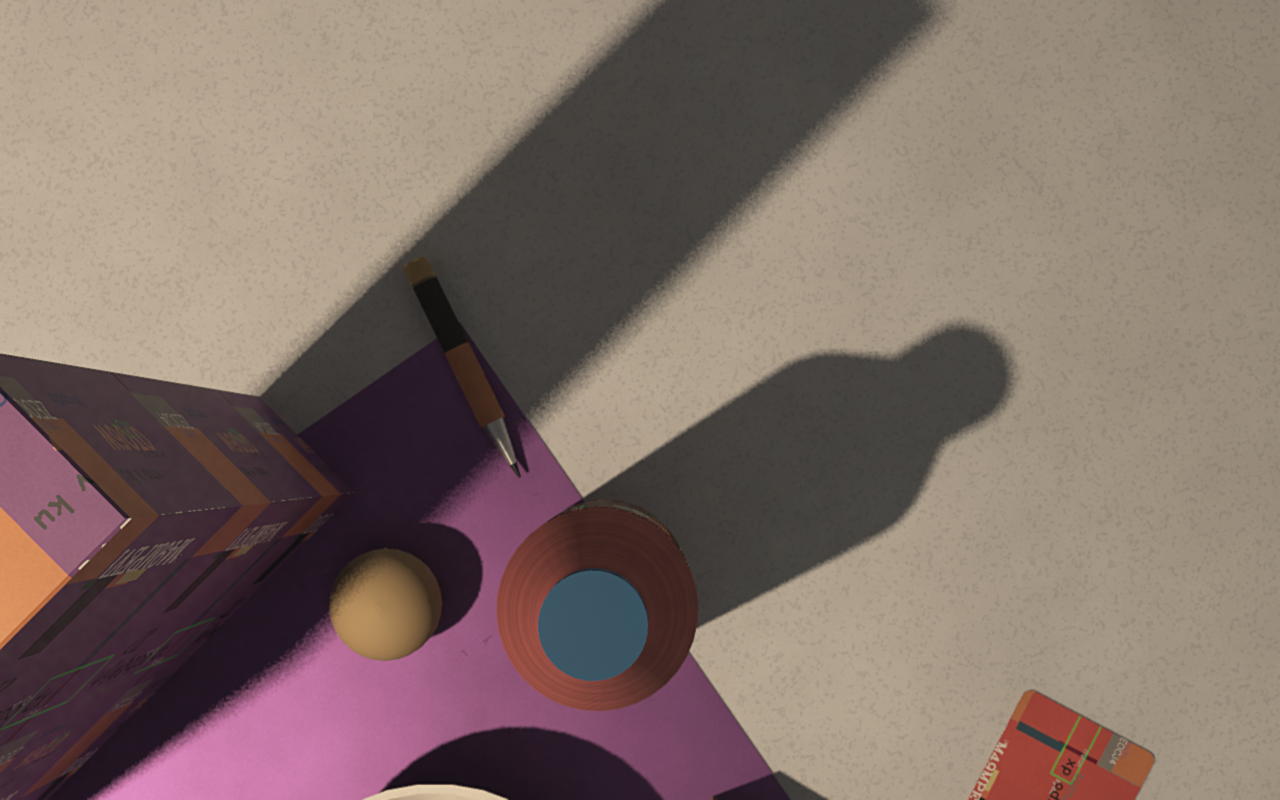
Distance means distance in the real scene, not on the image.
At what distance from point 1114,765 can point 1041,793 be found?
0.094 ft

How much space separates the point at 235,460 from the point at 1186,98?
0.377 metres

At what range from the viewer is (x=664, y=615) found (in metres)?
0.525

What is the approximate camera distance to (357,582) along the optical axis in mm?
632

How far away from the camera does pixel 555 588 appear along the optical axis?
493 mm

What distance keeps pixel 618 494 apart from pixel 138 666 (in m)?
0.187

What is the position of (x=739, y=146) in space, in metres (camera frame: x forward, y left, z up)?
(0.674, -0.037, 0.094)

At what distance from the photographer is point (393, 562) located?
63.7cm

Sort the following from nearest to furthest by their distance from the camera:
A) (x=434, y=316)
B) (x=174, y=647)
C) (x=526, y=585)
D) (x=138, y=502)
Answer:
(x=138, y=502) → (x=526, y=585) → (x=174, y=647) → (x=434, y=316)

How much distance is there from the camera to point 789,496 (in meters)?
0.670

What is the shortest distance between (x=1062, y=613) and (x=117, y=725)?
347mm

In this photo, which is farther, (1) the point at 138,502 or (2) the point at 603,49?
(2) the point at 603,49

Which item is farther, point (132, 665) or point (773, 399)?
point (773, 399)

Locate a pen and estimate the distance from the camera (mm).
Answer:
[460,356], 661 mm

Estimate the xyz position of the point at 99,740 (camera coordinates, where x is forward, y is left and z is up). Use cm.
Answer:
(64.6, 19.3, -12.2)

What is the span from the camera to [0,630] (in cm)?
37.3

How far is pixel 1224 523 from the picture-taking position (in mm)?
670

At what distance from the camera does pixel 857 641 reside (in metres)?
0.668
